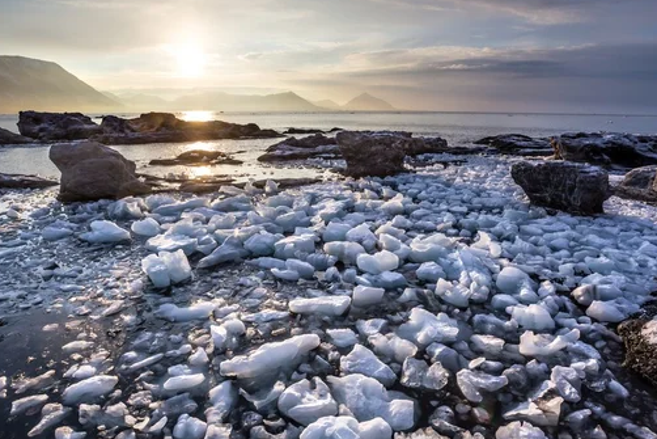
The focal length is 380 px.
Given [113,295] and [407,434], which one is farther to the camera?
[113,295]

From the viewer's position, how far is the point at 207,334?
2814 mm

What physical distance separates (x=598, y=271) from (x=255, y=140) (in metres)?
24.6

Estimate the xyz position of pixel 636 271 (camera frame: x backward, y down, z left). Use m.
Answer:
(-3.68, 0.53, -3.09)

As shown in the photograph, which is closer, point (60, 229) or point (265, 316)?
point (265, 316)

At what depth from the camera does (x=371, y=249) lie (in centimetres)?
438

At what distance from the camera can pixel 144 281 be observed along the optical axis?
3.75 metres

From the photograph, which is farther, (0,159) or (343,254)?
(0,159)

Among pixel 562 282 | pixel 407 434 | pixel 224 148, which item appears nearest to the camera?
pixel 407 434

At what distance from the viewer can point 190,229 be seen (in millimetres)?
4924

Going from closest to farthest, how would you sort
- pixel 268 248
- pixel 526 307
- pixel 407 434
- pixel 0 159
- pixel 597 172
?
pixel 407 434 → pixel 526 307 → pixel 268 248 → pixel 597 172 → pixel 0 159

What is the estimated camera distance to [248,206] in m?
6.23

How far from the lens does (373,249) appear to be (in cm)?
438

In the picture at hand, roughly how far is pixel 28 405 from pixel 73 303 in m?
1.34

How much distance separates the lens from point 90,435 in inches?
75.6

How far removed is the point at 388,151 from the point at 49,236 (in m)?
7.80

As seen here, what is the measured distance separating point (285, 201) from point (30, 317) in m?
3.88

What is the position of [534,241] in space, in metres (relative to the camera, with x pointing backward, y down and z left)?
(-4.62, 0.28, -2.56)

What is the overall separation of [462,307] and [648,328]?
1274 millimetres

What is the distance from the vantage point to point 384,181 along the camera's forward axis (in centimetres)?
935

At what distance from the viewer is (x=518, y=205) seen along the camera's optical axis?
21.8 ft

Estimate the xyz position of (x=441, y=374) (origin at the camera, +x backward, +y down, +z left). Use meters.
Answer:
(-2.31, 0.96, -0.70)

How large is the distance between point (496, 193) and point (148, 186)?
734 centimetres
